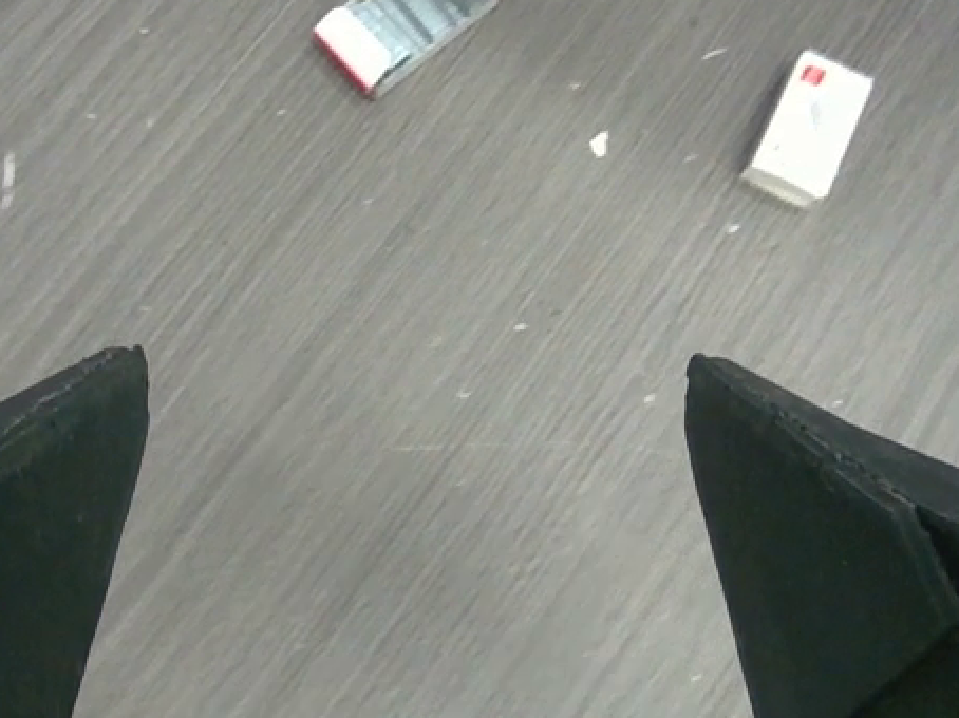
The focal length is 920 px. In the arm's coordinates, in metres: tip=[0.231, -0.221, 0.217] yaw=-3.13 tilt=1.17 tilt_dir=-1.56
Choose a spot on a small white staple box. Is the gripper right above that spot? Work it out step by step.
Small white staple box: at (805, 144)
Going straight down, the gripper lands at: (421, 460)
Gap right in the picture ≈ 0.150 m
Gap up in the picture ≈ 0.119 m
Picture right, in the arm's axes = (cos(yaw), sin(yaw)) = (cos(-3.13), sin(-3.13)) = (-1.000, -0.012)
Picture up, in the arm's axes = (-sin(yaw), cos(yaw)) = (0.012, -1.000)
Move = gap right × picture right + gap up × picture up = 0.150 × (-1.000, -0.012) + 0.119 × (0.012, -1.000) = (-0.149, -0.121) m
New position = tip + move = (0.231, -0.221) + (-0.149, -0.121) = (0.082, -0.342) m
Length of the move = √((-0.149)² + (-0.121)²) = 0.192 m
Lined up (within 0.02 m)? 0.192 ≥ 0.02, so no
